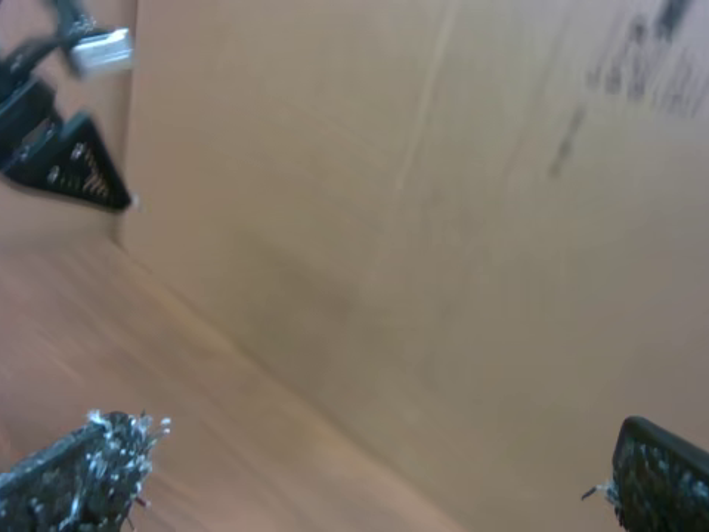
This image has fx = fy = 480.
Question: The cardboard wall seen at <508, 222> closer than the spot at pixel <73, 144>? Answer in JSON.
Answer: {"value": false}

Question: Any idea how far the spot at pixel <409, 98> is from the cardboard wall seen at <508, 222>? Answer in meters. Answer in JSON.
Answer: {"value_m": 0.21}

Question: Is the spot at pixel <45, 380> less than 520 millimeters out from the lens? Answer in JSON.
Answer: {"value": false}

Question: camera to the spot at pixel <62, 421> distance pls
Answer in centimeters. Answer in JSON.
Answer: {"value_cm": 70}

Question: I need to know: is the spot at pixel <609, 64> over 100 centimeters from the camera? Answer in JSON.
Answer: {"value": false}

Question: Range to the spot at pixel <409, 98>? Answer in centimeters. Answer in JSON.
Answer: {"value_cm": 61}

